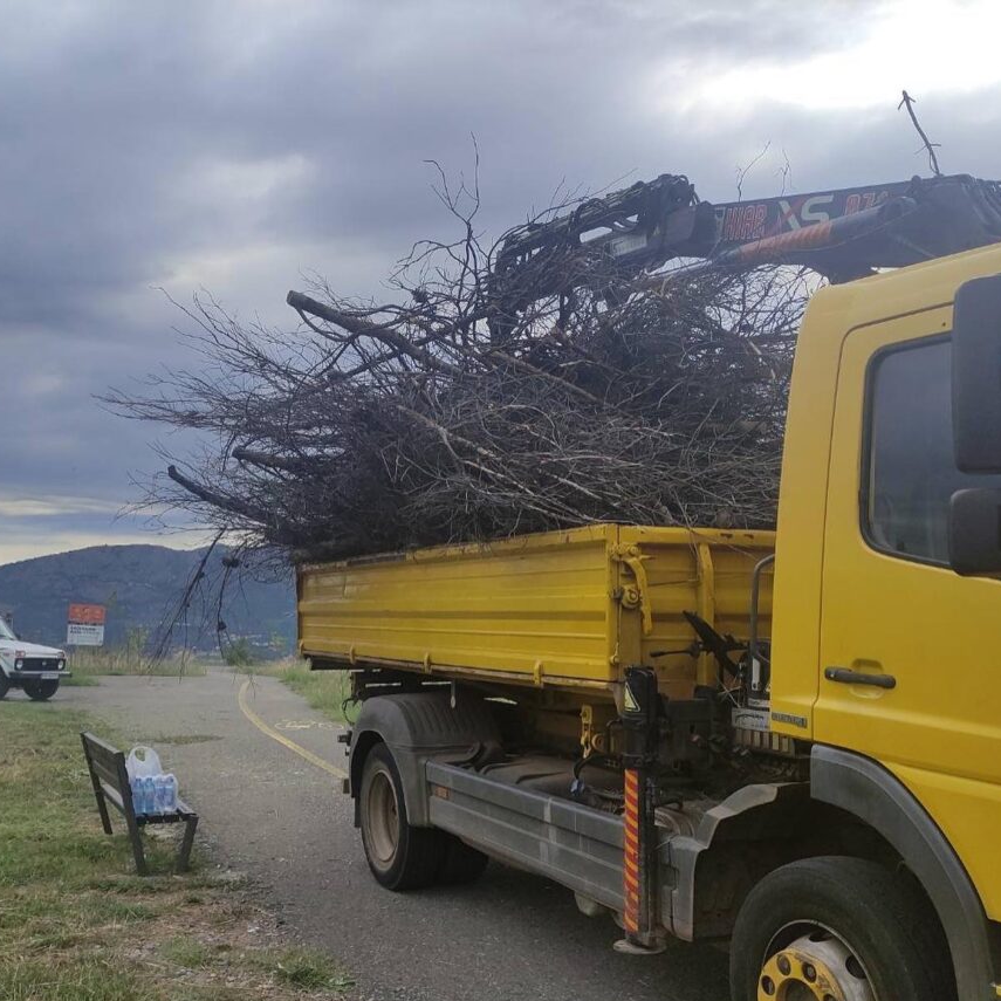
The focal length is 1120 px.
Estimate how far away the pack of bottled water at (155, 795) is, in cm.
745.7
